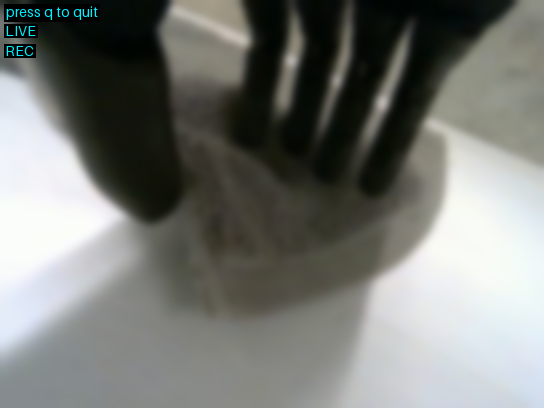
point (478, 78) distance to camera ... 20.8 in.
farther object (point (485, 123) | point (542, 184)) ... Point (485, 123).
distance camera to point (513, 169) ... 19.0 in.
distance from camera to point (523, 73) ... 19.9 in.
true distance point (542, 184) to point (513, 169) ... 1.6 in.
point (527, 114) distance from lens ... 20.6 in.
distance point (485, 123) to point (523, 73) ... 3.3 in.
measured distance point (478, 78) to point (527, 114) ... 3.7 in.
